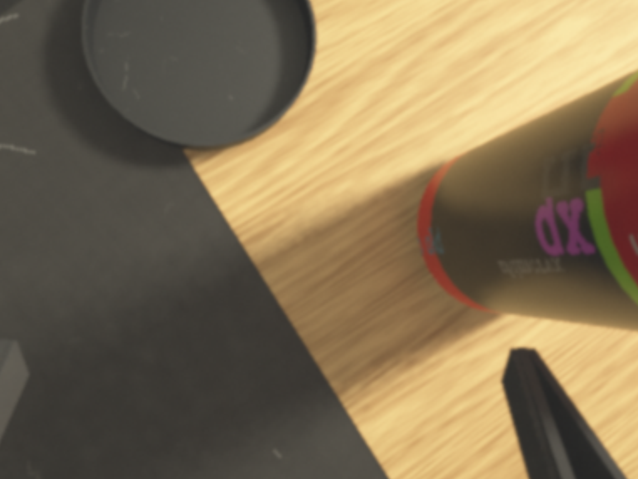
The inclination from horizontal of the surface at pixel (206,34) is 0°.
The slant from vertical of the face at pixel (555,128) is 0°.
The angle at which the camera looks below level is 80°.
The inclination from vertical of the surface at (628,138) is 0°.
